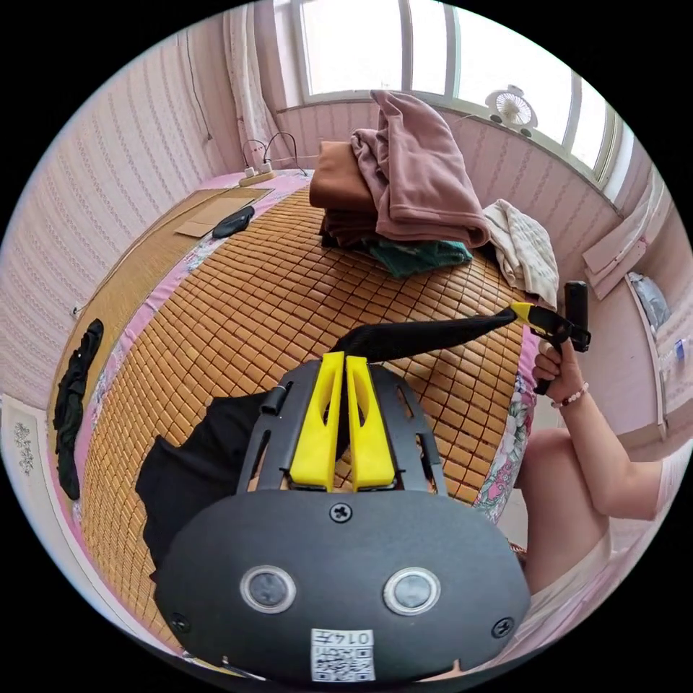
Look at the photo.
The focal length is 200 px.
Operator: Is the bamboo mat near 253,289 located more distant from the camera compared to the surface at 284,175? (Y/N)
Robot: N
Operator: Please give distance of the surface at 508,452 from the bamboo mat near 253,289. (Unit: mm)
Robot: 614 mm
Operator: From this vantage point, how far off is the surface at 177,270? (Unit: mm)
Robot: 501 mm
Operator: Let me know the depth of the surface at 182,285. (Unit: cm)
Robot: 46.3 cm
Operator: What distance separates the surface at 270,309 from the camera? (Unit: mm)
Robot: 399 mm
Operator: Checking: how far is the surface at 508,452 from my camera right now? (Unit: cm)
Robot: 26.3 cm
